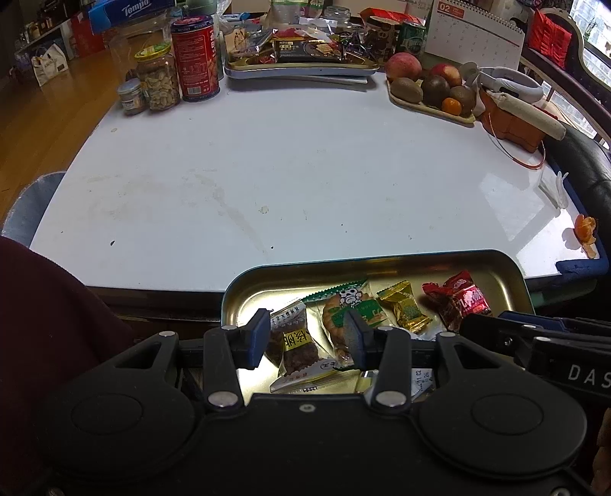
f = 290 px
What is the Euclidean distance between the spot at pixel (254,142) and the red can seen at (194,57)?
Answer: 20.3 centimeters
At which pixel can you see a gold metal tray, and how far away, in centimeters?
Answer: (508,278), 26.5 centimeters
what is distance of the red packet to the camera
Answer: 22.7 centimeters
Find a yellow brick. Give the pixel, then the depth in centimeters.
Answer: I can't tell, because I don't see any yellow brick.
The spot at pixel (477,265): more than 50 centimeters from the lens or not? Reply YES or NO.
Answer: NO
